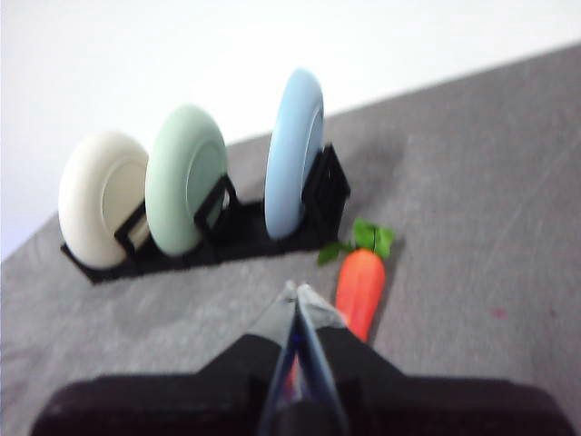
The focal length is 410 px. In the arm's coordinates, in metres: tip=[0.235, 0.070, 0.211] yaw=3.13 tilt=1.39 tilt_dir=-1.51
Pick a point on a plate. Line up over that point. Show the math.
Plate: pixel (297, 133)
Going straight down, the gripper lands: below the image
Error right in the image: about -0.018 m
Error up in the image: about 0.277 m
Image right, in the arm's axes = (cos(yaw), sin(yaw)) = (cos(3.13), sin(3.13)) = (-1.000, 0.012)
Image up, in the arm's axes = (-sin(yaw), cos(yaw)) = (-0.012, -1.000)
Move = error right * image right + error up * image up = -0.018 * (-1.000, 0.012) + 0.277 * (-0.012, -1.000) = (0.015, -0.277) m
New position = tip + move = (0.235, 0.070) + (0.015, -0.277) = (0.250, -0.207) m
Distance to move = sqrt(0.015^2 + (-0.277)^2) = 0.277 m
Lined up already (within 0.02 m)? 0.277 >= 0.02, so no
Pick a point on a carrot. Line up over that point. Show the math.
Carrot: pixel (361, 276)
Going straight down, the gripper lands: below the image
Error right in the image: about 0.004 m
Error up in the image: about 0.187 m
Image right, in the arm's axes = (cos(yaw), sin(yaw)) = (cos(3.13), sin(3.13)) = (-1.000, 0.012)
Image up, in the arm's axes = (-sin(yaw), cos(yaw)) = (-0.012, -1.000)
Move = error right * image right + error up * image up = 0.004 * (-1.000, 0.012) + 0.187 * (-0.012, -1.000) = (-0.006, -0.187) m
New position = tip + move = (0.235, 0.070) + (-0.006, -0.187) = (0.229, -0.117) m
Distance to move = sqrt((-0.006)^2 + (-0.187)^2) = 0.187 m
Lined up already (within 0.02 m)? 0.187 >= 0.02, so no
